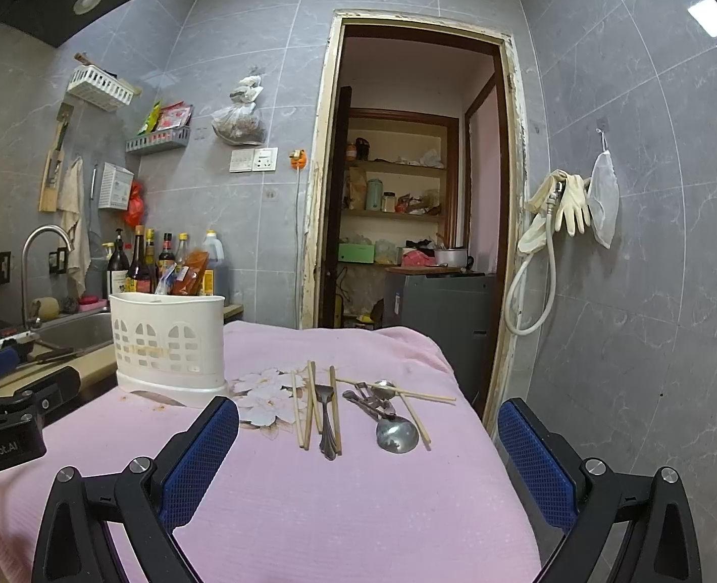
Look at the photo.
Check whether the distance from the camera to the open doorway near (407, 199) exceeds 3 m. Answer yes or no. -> no
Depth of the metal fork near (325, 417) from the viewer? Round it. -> 0.34 m
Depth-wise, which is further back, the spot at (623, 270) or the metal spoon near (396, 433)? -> the spot at (623, 270)
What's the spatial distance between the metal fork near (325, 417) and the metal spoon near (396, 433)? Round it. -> 0.09 m
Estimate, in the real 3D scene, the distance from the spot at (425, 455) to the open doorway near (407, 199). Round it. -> 2.20 m
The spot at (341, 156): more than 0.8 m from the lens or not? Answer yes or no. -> yes
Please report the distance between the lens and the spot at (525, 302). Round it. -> 0.99 m
